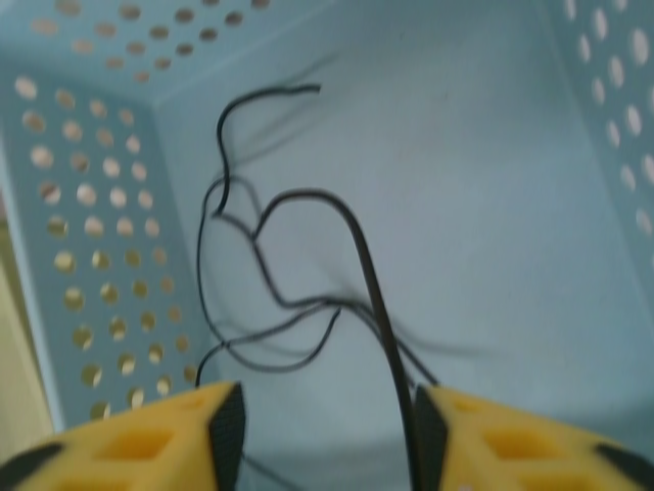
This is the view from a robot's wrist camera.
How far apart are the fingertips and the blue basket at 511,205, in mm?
109 millimetres
